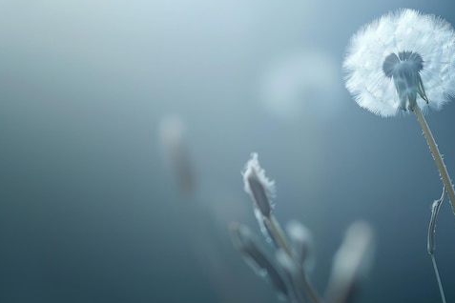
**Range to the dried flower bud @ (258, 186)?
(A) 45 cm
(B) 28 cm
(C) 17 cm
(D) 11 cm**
(B)

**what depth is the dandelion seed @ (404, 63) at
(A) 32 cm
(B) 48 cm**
(A)

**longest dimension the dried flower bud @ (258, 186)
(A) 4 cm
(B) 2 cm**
(B)

